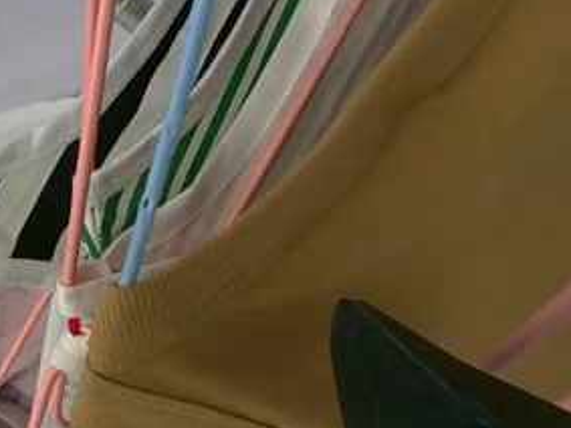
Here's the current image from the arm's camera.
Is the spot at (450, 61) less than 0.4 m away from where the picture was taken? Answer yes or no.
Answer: yes
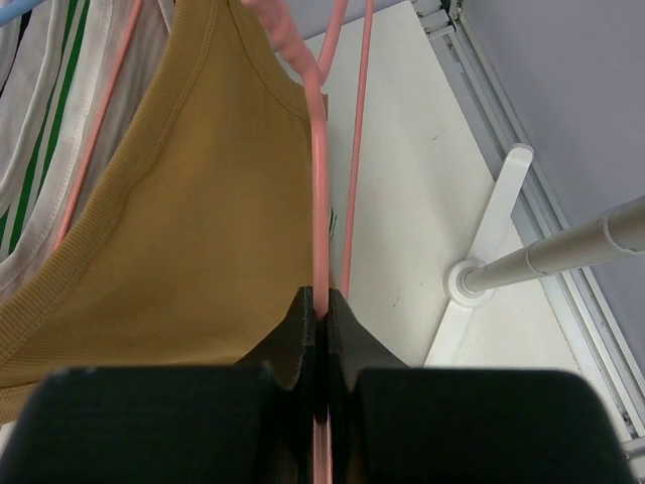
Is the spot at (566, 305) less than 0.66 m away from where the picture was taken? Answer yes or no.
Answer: yes
